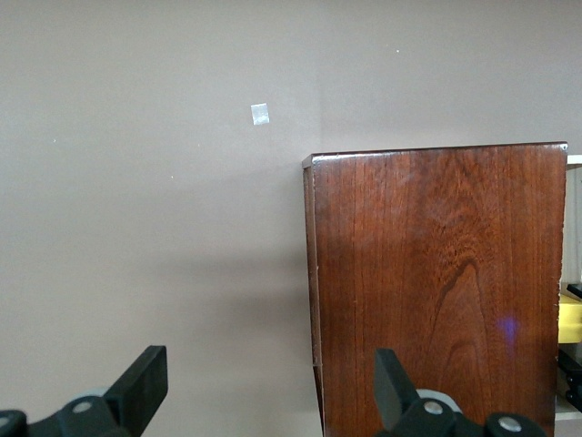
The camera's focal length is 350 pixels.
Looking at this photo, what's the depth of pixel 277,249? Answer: 22.2 in
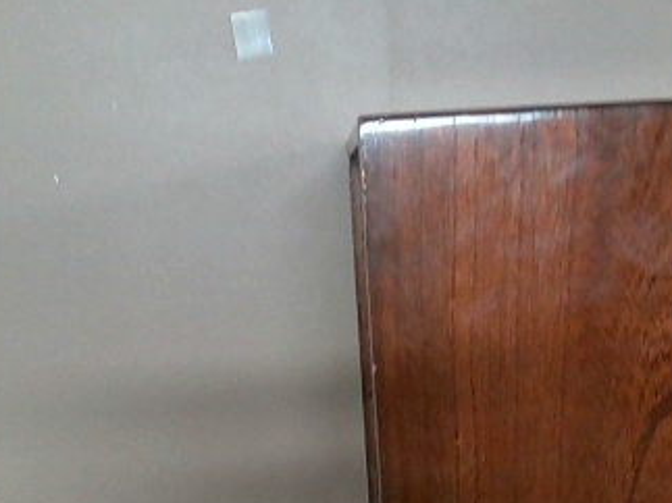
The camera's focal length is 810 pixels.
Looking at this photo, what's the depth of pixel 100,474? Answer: 22.8 in
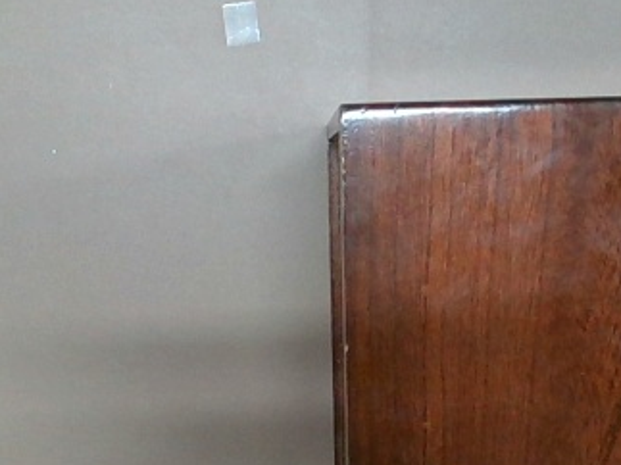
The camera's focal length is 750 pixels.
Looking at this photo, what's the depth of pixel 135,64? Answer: 21.3 in
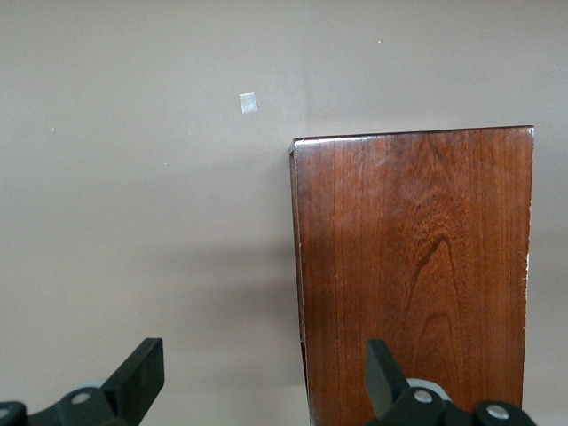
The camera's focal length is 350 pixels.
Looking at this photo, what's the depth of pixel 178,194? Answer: 22.3 in
